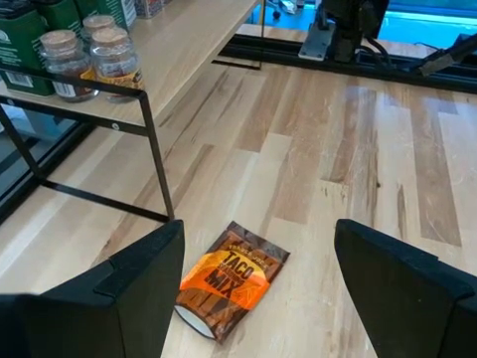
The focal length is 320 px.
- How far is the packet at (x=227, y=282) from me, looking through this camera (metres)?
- It's 0.329 m away.
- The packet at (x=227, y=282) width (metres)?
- I'd estimate 0.075 m.
